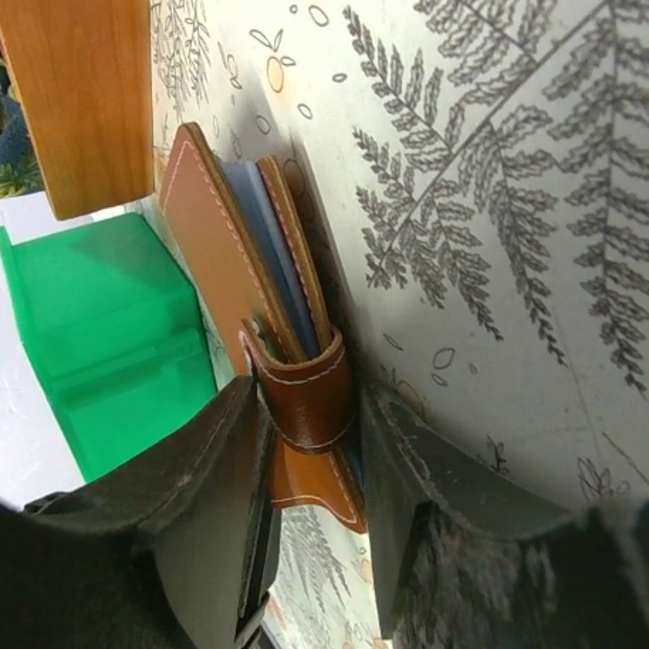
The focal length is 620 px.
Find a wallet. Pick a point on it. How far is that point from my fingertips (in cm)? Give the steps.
Where the fingertips would meet: pixel (307, 391), depth ≈ 14.9 cm
Wallet: pixel (223, 200), depth ≈ 14.5 cm
Forward = object depth - fingertip depth = 14.5 - 14.9 = -0.4 cm
Right of the fingertips ≈ -2.0 cm
Down from the fingertips ≈ -4.5 cm
Total distance = √(forward² + right² + down²) = √((-0.4)² + (-2.0)² + (-4.5)²) = 4.9 cm
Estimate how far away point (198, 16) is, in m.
0.170
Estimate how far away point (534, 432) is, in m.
0.099
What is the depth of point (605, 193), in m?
0.072
